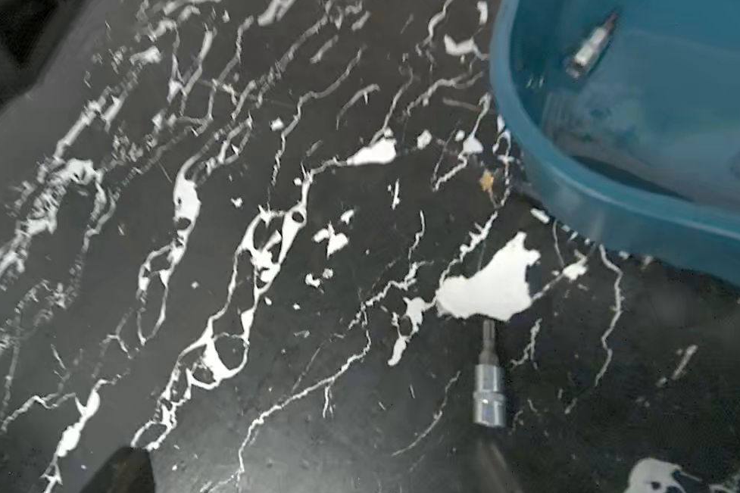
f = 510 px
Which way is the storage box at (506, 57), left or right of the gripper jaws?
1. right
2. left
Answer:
1. right
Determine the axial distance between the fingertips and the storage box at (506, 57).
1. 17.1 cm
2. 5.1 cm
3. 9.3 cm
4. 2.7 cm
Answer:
3. 9.3 cm
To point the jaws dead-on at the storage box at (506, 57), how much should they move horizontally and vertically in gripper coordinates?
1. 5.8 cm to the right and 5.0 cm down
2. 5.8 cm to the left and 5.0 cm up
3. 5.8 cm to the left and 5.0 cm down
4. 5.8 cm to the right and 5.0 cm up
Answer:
4. 5.8 cm to the right and 5.0 cm up
